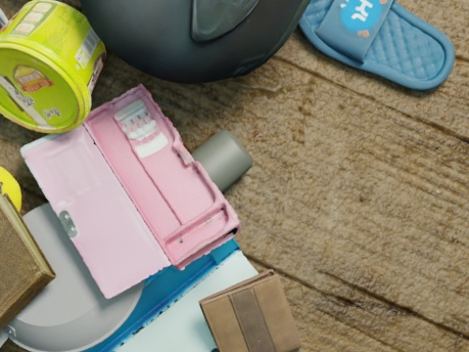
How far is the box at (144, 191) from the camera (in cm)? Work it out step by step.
Opposite edges: (92, 110), (182, 268)
Physical span ≈ 21.0 cm
Span in pixels = √((182 - 92)² + (268 - 110)²) = 182 px
Focal length ≈ 940 px
Depth = focal length × physical span / span in pixels = 940 × 21.0 / 182 = 108.5 cm
